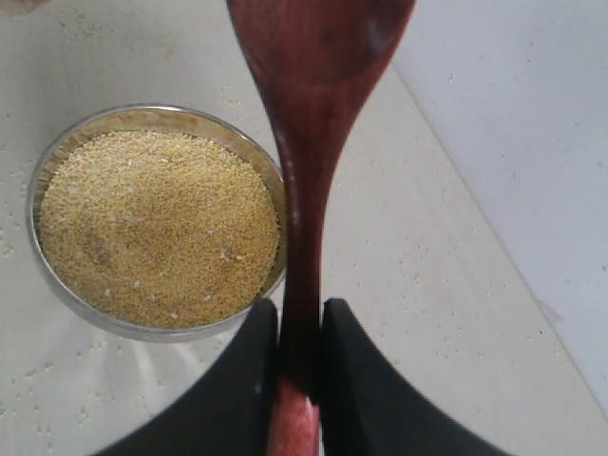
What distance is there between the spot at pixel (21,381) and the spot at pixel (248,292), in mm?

Around 121 millimeters, point to point.

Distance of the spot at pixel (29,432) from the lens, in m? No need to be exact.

The camera is 0.23 meters from the spot at pixel (29,432).

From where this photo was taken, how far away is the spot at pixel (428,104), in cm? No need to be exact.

About 47 centimeters from the camera.

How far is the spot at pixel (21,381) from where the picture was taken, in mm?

The spot at pixel (21,381) sits about 238 millimeters away.

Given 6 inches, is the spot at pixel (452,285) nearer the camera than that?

no

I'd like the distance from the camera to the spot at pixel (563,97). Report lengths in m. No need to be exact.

Its depth is about 0.35 meters.

